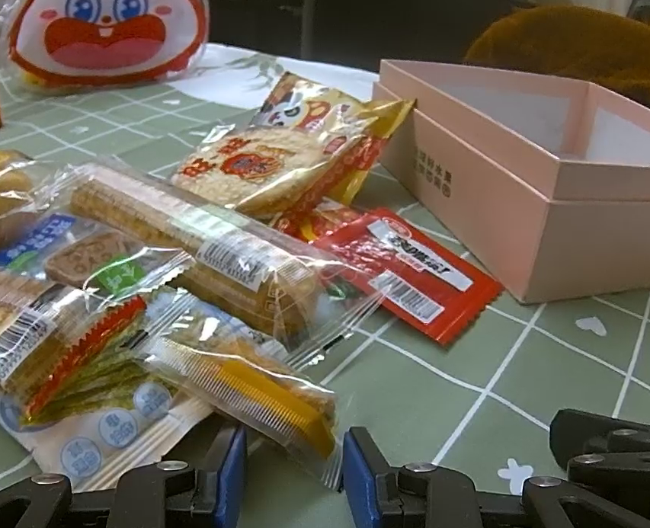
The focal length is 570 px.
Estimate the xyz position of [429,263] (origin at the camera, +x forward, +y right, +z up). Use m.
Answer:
(0.255, 0.047, 0.001)

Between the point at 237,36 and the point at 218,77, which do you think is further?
the point at 237,36

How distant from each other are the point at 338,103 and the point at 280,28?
7.270ft

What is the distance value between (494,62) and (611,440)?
77.9 cm

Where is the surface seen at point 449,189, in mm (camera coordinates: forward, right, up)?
(301, 67, 40)

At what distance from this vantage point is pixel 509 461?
0.563 feet

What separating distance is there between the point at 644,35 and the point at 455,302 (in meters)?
0.715

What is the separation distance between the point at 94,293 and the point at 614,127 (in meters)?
0.407

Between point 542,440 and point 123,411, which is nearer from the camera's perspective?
point 123,411

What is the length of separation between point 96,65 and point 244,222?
38.8 cm

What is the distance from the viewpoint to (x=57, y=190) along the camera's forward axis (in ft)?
0.825

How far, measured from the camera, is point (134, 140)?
400 millimetres

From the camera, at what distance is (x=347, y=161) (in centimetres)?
29.5

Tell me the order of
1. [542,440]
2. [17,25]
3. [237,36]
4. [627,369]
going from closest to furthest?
[542,440] < [627,369] < [17,25] < [237,36]

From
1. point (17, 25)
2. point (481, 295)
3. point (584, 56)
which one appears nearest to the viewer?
point (481, 295)

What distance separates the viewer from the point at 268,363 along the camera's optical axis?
0.173 metres

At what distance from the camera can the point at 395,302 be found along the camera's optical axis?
0.754 ft

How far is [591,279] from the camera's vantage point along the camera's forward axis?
253mm

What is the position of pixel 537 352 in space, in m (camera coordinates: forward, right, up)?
(0.221, 0.087, -0.035)

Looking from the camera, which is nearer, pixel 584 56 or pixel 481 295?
pixel 481 295

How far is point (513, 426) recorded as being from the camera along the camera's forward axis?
185 millimetres

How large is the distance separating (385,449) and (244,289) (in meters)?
0.077

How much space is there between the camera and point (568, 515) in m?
0.083
